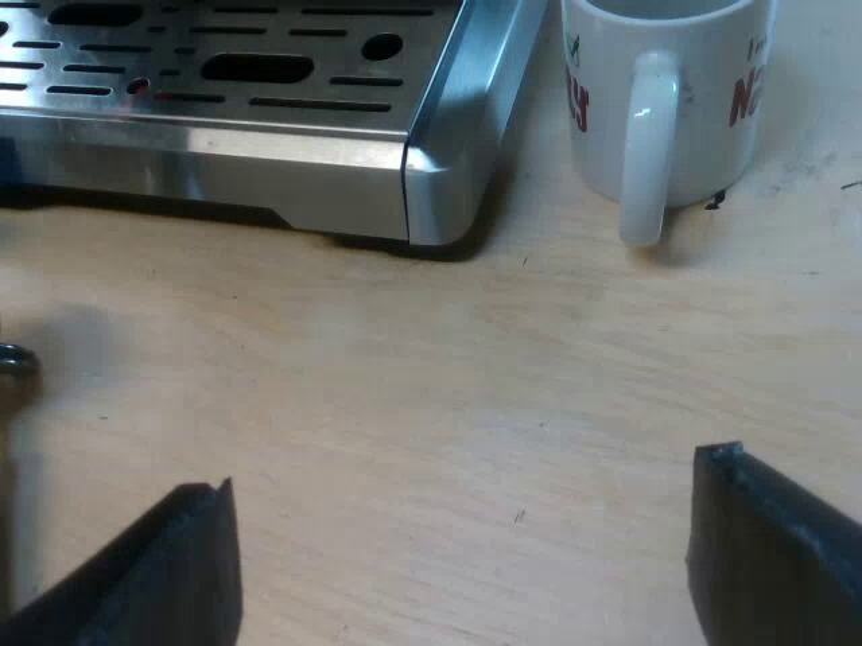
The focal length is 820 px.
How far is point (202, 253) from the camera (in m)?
0.396
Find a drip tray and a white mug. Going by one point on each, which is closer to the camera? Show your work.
Drip tray: pixel (352, 117), depth ≈ 34.5 cm
White mug: pixel (666, 74), depth ≈ 29.1 cm
Depths: 29.1 < 34.5
Answer: white mug
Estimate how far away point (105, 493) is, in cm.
33.1
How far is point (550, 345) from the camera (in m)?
0.334
